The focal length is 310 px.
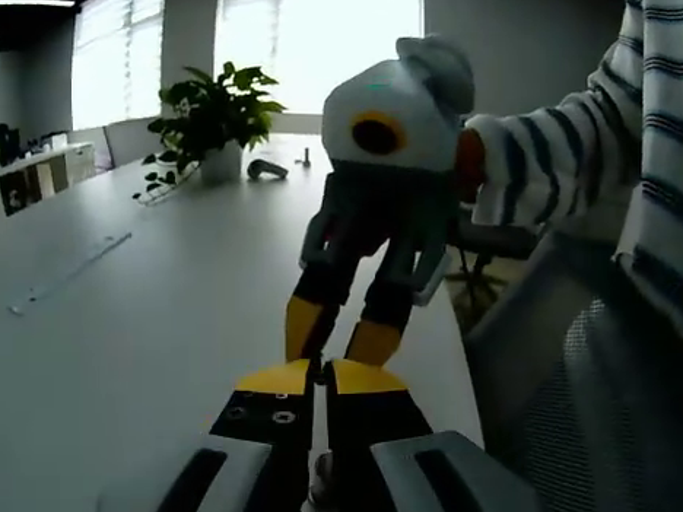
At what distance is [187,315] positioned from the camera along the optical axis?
1.096 ft

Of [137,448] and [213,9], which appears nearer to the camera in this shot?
[137,448]

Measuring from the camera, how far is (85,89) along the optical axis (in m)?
2.37

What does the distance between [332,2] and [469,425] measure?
8.892 feet

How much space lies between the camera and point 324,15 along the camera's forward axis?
1.92 m

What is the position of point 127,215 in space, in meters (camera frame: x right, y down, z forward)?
(-0.495, -0.085, 0.592)

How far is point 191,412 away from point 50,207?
853 millimetres

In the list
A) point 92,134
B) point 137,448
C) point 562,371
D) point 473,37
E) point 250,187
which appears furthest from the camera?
point 92,134

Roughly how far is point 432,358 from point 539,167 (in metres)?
0.21

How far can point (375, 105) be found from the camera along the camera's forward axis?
0.440ft

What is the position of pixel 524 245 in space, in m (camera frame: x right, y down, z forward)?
(0.843, -0.028, 1.248)

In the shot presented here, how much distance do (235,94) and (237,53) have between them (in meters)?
1.92

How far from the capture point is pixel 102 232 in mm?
500

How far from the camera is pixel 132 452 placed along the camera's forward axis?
0.17 meters

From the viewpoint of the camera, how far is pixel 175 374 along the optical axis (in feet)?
0.84

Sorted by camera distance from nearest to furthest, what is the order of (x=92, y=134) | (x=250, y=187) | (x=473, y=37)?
1. (x=250, y=187)
2. (x=473, y=37)
3. (x=92, y=134)

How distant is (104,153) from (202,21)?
6.546ft

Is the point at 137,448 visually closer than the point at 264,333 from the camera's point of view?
Yes

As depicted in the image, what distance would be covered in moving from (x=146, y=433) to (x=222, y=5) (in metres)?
3.00

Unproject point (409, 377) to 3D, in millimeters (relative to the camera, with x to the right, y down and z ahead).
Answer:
(68, 120, 286)

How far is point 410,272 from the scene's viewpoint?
0.16 m

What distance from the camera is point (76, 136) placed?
2644mm

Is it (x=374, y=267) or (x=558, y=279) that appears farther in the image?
(x=374, y=267)
